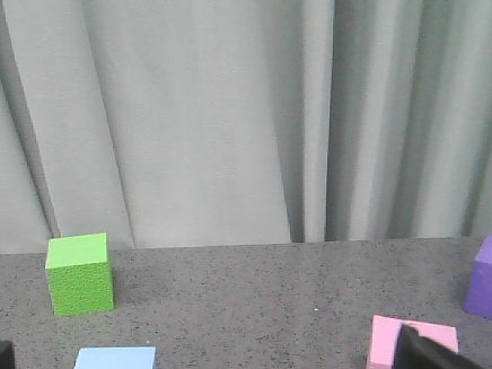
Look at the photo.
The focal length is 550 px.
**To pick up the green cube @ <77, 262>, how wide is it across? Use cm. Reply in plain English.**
In reality, the green cube @ <77, 262> is 6.0 cm wide.

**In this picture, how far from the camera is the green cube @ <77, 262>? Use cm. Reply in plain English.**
The green cube @ <77, 262> is at a depth of 54.9 cm.

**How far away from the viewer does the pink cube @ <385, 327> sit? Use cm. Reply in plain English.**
The camera is separated from the pink cube @ <385, 327> by 44.3 cm.

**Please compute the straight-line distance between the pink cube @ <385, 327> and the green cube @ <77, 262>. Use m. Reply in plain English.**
Measured point to point, the pink cube @ <385, 327> and the green cube @ <77, 262> are 0.294 m apart.

